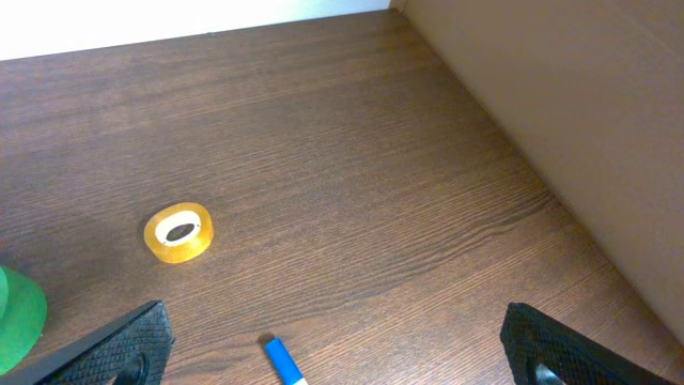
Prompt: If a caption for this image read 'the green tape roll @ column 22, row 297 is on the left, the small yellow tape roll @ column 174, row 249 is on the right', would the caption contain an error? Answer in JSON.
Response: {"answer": "no"}

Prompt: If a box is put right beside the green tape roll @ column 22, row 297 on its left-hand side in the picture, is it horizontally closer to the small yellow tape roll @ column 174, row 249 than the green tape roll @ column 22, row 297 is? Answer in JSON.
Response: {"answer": "no"}

